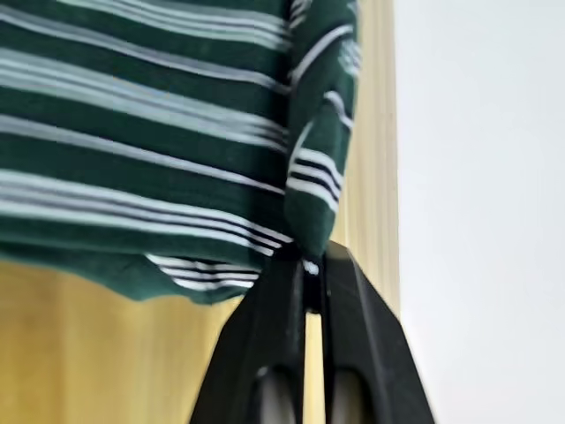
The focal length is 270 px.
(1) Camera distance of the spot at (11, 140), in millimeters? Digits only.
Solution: 110
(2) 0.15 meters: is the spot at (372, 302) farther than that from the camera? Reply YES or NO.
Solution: NO.
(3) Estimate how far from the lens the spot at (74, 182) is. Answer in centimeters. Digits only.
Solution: 11.3
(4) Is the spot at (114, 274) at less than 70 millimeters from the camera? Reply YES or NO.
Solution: NO.
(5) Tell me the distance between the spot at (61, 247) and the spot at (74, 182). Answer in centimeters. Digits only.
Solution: 2.8
